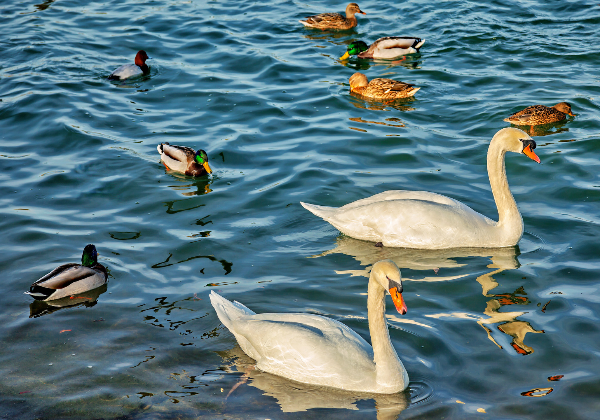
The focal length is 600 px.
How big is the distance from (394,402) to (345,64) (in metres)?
11.4

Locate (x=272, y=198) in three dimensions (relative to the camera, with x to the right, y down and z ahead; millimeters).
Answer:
(-407, -176, 8906)

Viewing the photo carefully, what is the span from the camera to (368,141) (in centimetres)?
1070

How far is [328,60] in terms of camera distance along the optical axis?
1530 centimetres

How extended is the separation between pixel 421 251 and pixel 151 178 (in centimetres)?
470

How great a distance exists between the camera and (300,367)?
5164 millimetres

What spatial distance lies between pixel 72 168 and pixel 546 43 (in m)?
11.2

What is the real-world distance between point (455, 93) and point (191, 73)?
6007 millimetres

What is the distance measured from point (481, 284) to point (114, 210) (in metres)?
5.19

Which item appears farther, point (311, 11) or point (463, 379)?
point (311, 11)

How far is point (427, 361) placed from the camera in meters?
5.57

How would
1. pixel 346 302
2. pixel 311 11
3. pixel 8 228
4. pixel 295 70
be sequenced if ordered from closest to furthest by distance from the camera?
1. pixel 346 302
2. pixel 8 228
3. pixel 295 70
4. pixel 311 11

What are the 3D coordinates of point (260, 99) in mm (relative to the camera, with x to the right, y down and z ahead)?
(-831, -2300, 12500)

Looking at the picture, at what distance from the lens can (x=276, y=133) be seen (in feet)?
36.6

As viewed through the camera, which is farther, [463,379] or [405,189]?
[405,189]

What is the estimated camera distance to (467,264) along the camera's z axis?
23.9 feet

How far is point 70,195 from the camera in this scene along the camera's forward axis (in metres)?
9.09

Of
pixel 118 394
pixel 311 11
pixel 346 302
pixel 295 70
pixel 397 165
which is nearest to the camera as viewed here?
pixel 118 394

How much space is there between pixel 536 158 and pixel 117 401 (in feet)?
19.1

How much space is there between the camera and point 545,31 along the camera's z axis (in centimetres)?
1516

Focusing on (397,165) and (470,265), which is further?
(397,165)

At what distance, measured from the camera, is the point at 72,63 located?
1457 cm

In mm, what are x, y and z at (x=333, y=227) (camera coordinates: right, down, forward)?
(467, 246, 8320)
